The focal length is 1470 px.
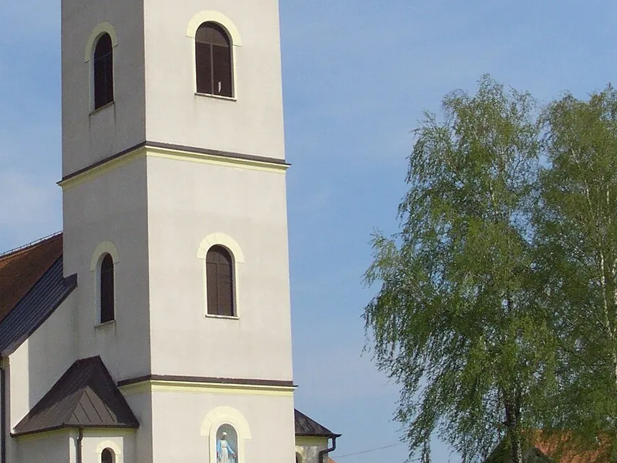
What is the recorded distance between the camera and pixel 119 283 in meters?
31.8

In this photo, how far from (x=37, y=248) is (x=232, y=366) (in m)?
8.66

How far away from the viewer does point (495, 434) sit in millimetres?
36119

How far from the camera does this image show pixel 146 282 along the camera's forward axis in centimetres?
3089

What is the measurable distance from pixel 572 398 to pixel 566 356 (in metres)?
1.27

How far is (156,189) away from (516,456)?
11.3m

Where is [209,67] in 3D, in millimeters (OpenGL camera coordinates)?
(-2243, 3687, -33058)

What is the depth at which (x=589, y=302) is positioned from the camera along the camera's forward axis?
3417 cm

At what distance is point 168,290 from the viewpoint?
31.0 meters

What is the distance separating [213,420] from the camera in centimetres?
3092

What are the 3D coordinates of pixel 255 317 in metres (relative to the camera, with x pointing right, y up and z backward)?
(-1.18, -1.89, -32.19)

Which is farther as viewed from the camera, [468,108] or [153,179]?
[468,108]

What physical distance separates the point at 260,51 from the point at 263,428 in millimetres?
8643

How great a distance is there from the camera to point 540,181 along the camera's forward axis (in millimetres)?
35945

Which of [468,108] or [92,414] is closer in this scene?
[92,414]

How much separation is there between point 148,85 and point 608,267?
11196 mm

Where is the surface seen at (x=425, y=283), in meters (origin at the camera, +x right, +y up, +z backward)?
(2.85, -1.28, -36.54)

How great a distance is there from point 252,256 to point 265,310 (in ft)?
4.03

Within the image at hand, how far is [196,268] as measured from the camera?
1243 inches

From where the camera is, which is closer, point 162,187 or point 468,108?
point 162,187

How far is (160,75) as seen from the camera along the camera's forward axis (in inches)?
1264
